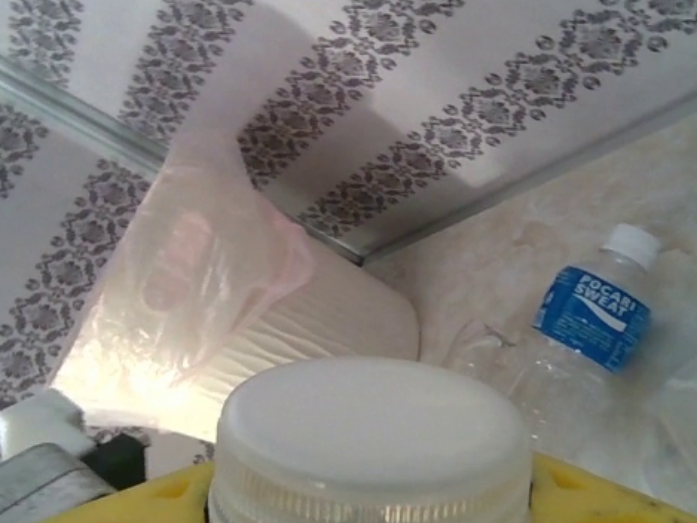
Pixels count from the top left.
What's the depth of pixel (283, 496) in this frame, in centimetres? 6.1
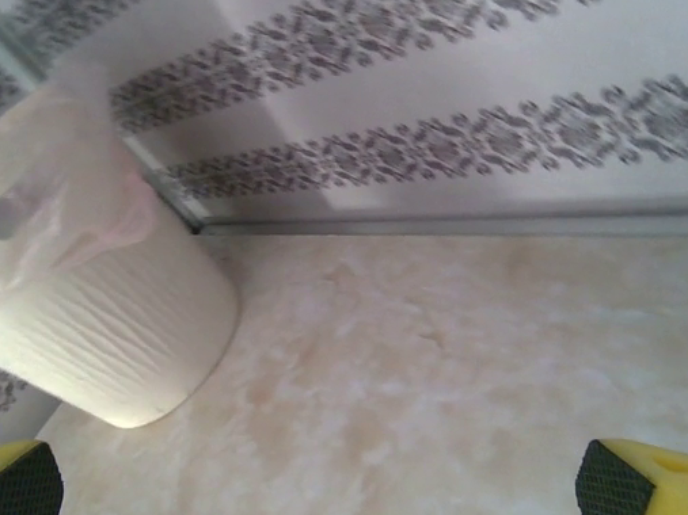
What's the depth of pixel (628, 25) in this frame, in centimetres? 34.0
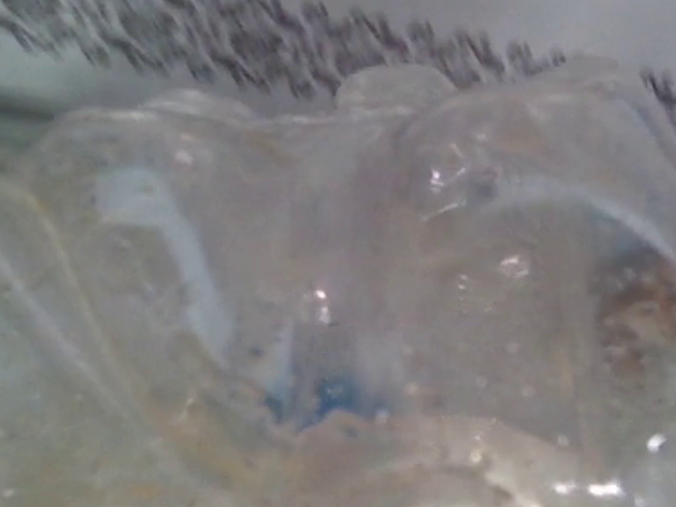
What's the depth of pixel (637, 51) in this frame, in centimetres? 40.7
